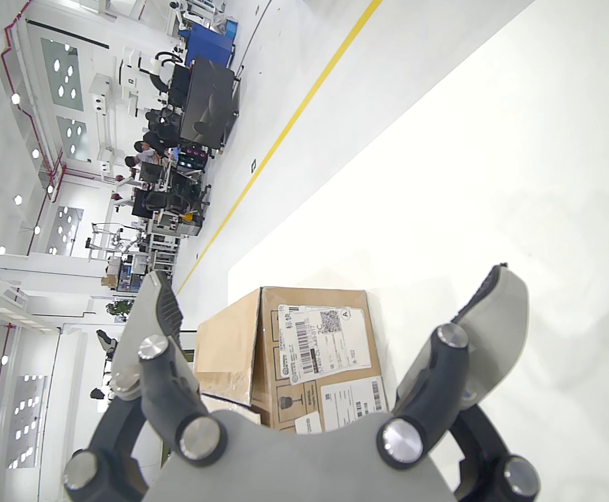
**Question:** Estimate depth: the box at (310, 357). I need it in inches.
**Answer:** 11.6 in

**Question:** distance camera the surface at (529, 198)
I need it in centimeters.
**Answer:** 21.9 cm

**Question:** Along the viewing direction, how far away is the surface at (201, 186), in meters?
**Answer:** 4.126 m

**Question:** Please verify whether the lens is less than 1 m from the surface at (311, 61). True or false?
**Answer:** false

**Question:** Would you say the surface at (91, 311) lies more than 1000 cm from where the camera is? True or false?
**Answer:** false

